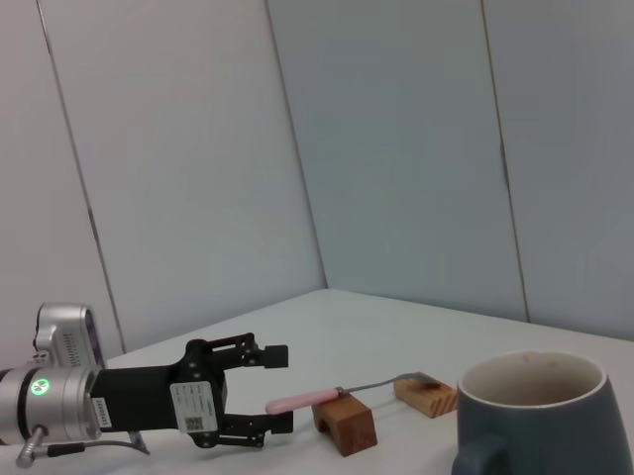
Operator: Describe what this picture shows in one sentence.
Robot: A robot arm with a black gripper reaches over a white table holding a pink-handled utensil, two wooden blocks and a blue-grey mug, with pale panels behind.
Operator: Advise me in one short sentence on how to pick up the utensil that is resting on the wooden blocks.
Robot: Grip it by its pink handle and lift it gently so the blocks stay put.
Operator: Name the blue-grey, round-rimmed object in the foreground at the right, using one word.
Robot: Mug
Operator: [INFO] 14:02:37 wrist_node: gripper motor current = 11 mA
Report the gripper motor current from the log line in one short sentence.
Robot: The gripper motor current is 11 mA.
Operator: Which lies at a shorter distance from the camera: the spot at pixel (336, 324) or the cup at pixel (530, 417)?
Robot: When the spot at pixel (336, 324) and the cup at pixel (530, 417) are compared by distance to the camera, the closer is the cup at pixel (530, 417).
